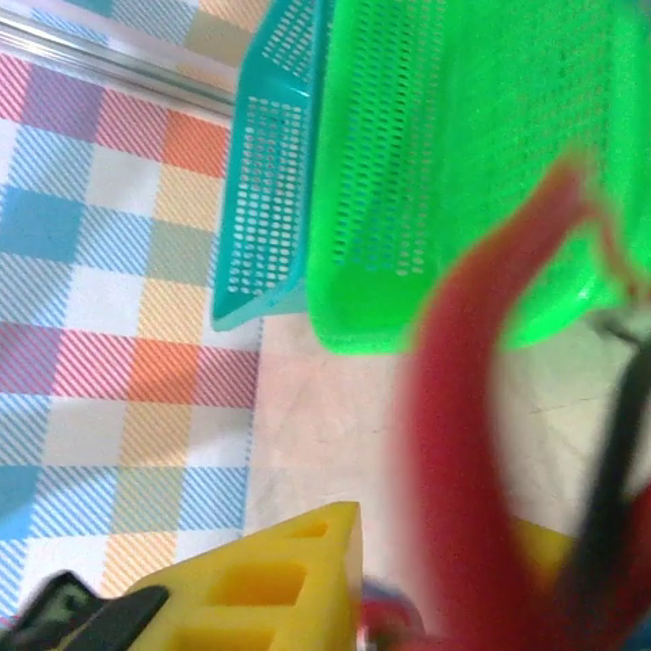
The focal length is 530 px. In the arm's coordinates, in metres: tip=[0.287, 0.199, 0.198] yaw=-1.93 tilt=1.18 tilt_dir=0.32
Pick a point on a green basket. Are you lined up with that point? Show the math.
Green basket: at (455, 98)
Where the gripper would land if it went straight down: right of the picture
Error right in the picture ≈ -0.169 m
Error up in the picture ≈ 0.310 m
Picture right, in the arm's axes = (cos(yaw), sin(yaw)) = (cos(-1.93), sin(-1.93)) = (-0.352, -0.936)
Picture up, in the arm's axes = (-sin(yaw), cos(yaw)) = (0.936, -0.352)
Move = error right × picture right + error up × picture up = -0.169 × (-0.352, -0.936) + 0.310 × (0.936, -0.352) = (0.350, 0.049) m
Target = tip + move = (0.287, 0.199) + (0.350, 0.049) = (0.637, 0.248) m
Distance to move = √(0.350² + 0.049²) = 0.353 m
Lined up (within 0.02 m)? 0.353 ≥ 0.02, so no
